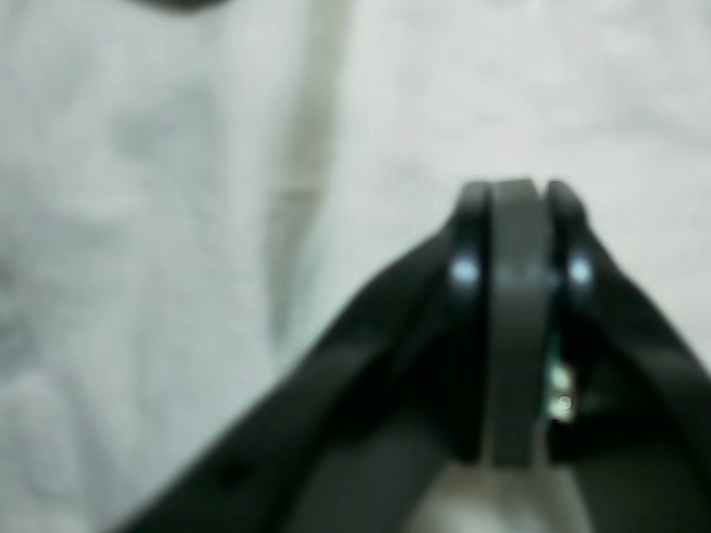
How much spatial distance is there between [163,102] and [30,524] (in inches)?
3.64

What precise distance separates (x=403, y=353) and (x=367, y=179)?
2.32 inches

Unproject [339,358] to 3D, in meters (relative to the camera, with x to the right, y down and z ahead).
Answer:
(-0.001, 0.011, 0.083)

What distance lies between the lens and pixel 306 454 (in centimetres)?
6.8

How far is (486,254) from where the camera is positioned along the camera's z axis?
9.8cm

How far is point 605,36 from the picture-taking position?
127 millimetres

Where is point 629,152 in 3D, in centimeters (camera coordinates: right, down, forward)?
(5.5, -2.3, 12.9)

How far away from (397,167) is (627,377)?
7.2cm

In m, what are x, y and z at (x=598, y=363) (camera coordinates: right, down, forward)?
(0.032, 0.013, 0.084)

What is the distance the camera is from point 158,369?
149 millimetres

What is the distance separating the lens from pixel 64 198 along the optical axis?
144 millimetres

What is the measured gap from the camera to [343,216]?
0.139 meters

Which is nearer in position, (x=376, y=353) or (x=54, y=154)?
(x=376, y=353)

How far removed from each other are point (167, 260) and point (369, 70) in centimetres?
5.5

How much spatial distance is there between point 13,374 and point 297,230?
0.212 feet

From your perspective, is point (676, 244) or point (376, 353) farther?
point (676, 244)

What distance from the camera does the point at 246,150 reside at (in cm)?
13.7

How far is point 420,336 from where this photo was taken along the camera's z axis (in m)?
0.089

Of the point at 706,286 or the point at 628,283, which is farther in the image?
the point at 706,286

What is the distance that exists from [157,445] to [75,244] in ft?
0.143

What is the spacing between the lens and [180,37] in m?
0.138
